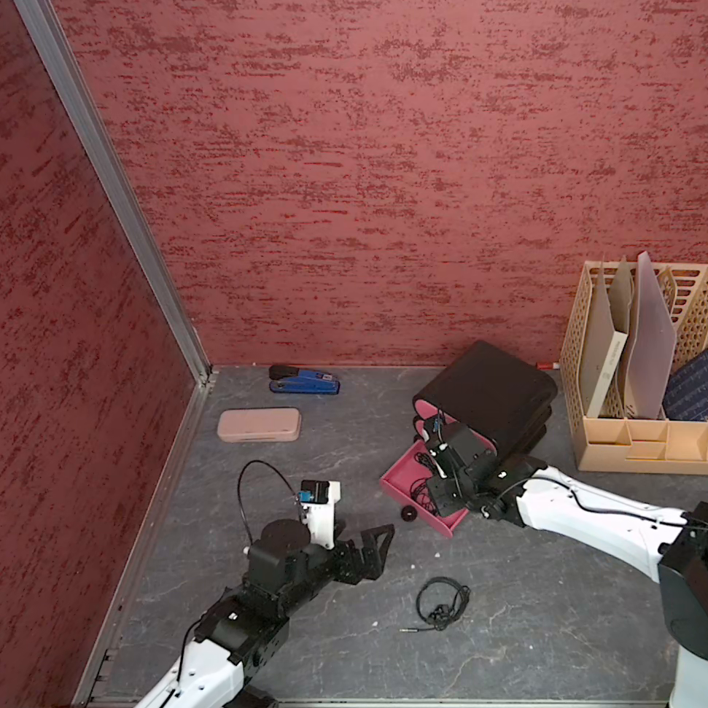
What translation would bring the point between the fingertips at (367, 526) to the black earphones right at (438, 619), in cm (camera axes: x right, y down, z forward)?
11.0, 16.3, 5.6
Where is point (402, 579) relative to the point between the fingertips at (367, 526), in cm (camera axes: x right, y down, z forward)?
4.8, 11.2, 10.4
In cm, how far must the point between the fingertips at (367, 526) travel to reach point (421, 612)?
18.9
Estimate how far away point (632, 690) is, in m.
0.809
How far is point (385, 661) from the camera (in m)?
0.830
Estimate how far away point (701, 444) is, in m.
1.049
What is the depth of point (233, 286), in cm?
110.0
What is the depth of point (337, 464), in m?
1.067
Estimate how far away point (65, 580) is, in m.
0.813
